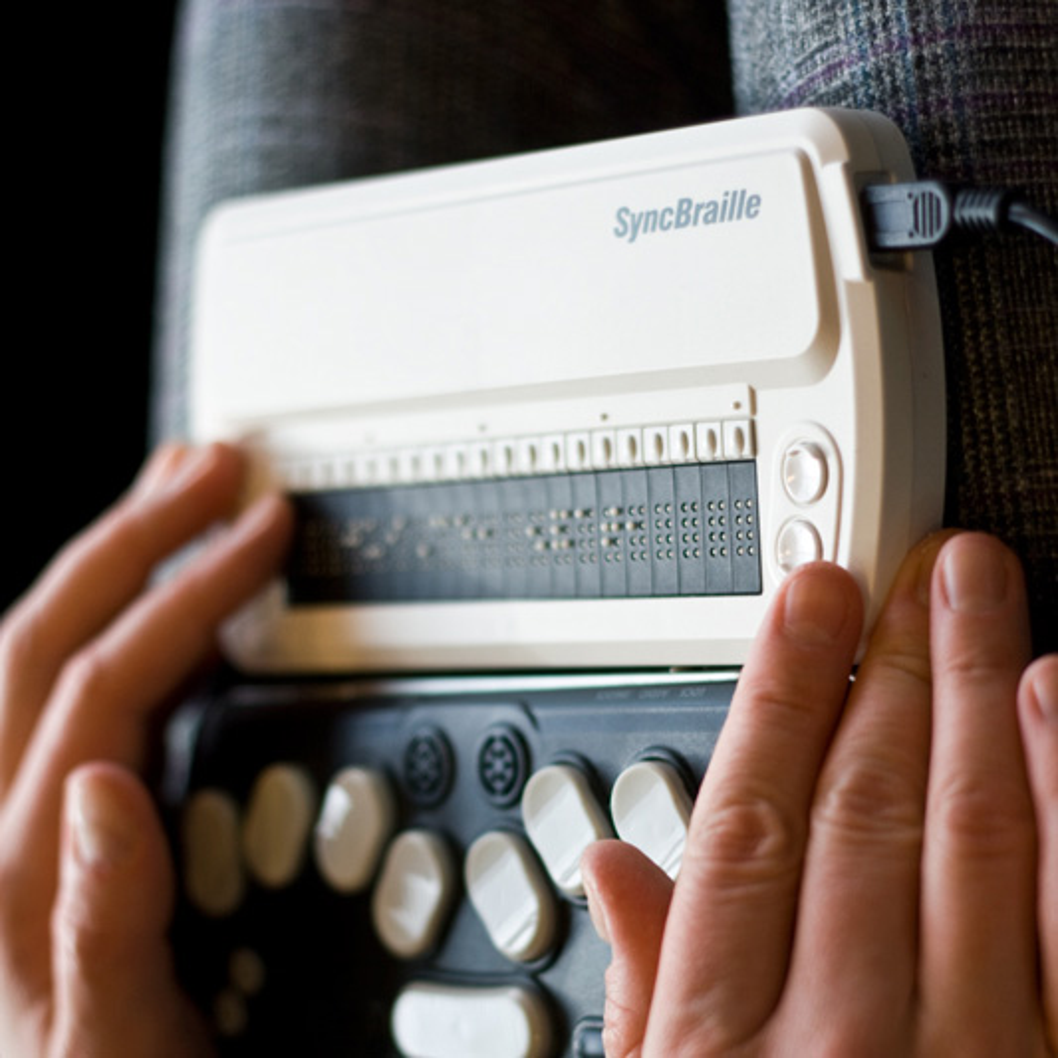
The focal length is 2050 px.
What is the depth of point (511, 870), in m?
0.496
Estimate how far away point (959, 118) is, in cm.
46.0
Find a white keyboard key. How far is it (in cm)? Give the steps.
Pixel: (469, 1023)
Edge pixels: (392, 1019), (550, 1029)
Size in pixels = sqrt((550 - 392)^2 + (1029 - 1019)^2) = 158 px
Physical size: about 3.9 cm
Distance from the camera = focal length * physical size / size in pixels = 2050 * 3.9 / 158 = 50.6 cm
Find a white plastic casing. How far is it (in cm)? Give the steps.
Pixel: (584, 366)
Edge pixels: (191, 396), (935, 342)
Size in pixels = sqrt((935 - 191)^2 + (396 - 342)^2) = 746 px
Physical size: about 17.8 cm
Distance from the camera = focal length * physical size / size in pixels = 2050 * 17.8 / 746 = 48.9 cm
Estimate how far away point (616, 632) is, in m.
0.491
